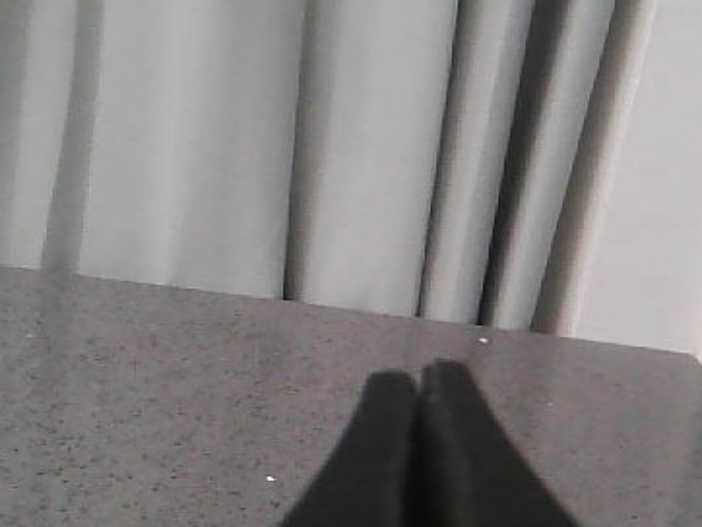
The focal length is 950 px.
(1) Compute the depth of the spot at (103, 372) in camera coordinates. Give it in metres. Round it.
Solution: approximately 0.63 m
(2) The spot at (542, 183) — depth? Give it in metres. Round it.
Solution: approximately 0.75 m
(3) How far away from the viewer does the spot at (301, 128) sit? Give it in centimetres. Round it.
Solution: approximately 75 cm
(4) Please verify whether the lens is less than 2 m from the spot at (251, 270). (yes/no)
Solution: yes
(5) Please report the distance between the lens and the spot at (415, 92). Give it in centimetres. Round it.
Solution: approximately 71 cm
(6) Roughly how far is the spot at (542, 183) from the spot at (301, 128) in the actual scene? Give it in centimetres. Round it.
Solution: approximately 20 cm
